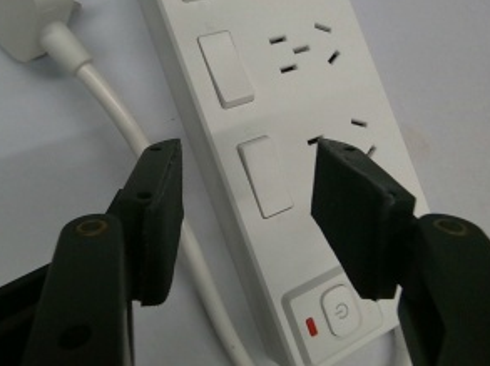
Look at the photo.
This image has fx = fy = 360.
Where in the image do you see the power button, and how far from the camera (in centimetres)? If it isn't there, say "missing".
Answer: (340, 311), 13.6 cm
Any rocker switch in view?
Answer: yes
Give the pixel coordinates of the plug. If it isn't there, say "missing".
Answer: (15, 7)
